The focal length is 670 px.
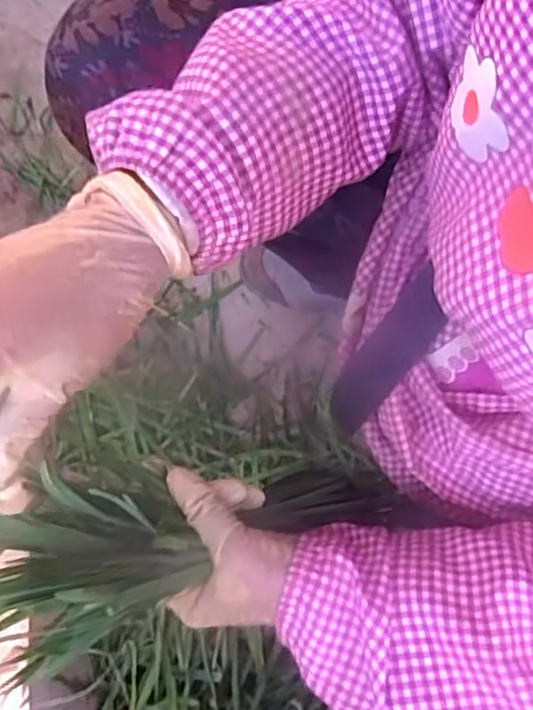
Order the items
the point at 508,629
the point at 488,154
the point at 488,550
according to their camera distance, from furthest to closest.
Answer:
the point at 488,550 > the point at 508,629 > the point at 488,154

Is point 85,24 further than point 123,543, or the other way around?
point 85,24

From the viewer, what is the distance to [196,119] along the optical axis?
0.911ft

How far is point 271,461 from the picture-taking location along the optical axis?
2.318 ft

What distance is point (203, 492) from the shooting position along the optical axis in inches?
15.22

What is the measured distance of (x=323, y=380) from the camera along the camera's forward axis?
73.9cm

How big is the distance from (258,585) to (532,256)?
0.229 metres

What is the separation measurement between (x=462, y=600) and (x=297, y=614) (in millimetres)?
86

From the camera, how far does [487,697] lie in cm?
33.2

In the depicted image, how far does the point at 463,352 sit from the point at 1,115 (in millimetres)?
675

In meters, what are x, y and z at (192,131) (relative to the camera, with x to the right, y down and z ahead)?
(-0.030, -0.093, 0.273)

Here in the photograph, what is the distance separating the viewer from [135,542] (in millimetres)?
340

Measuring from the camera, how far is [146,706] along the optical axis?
643 millimetres

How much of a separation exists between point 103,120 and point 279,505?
25.5 centimetres

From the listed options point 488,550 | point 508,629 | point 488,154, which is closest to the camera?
point 488,154

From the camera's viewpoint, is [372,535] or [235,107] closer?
[235,107]

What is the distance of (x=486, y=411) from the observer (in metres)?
0.380

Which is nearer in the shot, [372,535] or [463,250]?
[463,250]

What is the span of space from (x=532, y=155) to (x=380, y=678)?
10.22 inches

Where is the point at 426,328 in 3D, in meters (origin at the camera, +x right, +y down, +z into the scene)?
(0.094, -0.016, 0.382)

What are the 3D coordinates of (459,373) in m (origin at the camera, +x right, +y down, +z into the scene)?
(0.111, 0.009, 0.379)

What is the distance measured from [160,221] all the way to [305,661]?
9.61 inches

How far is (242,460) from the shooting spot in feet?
2.327
